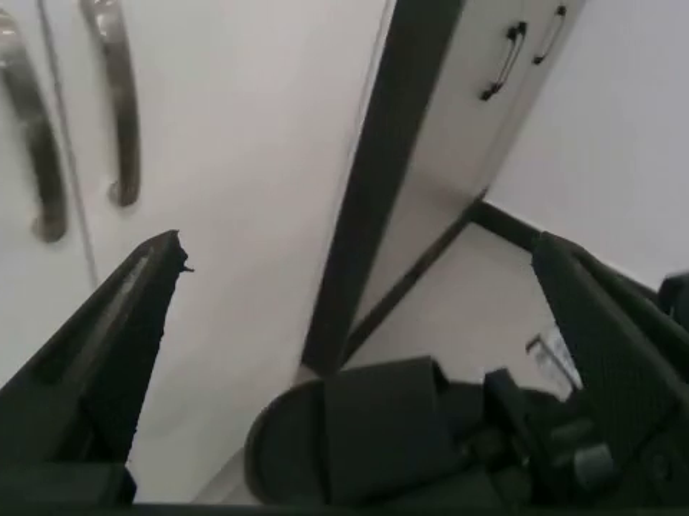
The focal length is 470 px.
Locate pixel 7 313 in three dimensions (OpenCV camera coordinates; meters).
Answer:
(-0.181, 0.030, 0.240)

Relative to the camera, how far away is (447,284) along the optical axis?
125.0 cm

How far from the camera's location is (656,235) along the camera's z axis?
1.124 m

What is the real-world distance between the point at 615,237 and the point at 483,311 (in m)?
0.365

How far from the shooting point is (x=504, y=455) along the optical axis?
0.224 metres

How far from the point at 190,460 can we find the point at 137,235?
298 millimetres

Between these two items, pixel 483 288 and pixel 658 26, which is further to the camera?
pixel 483 288

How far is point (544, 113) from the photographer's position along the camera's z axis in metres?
1.138

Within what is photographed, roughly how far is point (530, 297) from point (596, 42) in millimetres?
608

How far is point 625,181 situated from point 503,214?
1.028ft

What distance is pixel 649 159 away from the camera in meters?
1.061

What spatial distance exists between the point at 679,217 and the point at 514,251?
16.14 inches

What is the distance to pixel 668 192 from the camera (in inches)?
42.21

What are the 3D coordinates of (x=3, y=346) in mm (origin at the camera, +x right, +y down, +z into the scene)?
(-186, 48, 243)

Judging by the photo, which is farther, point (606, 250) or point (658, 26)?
point (606, 250)

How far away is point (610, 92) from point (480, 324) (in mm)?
595

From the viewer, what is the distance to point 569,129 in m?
1.123

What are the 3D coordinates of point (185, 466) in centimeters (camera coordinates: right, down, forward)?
(-16.7, 21.9, 47.6)

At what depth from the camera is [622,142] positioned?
107.5cm

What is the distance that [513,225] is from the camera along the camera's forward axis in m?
1.340
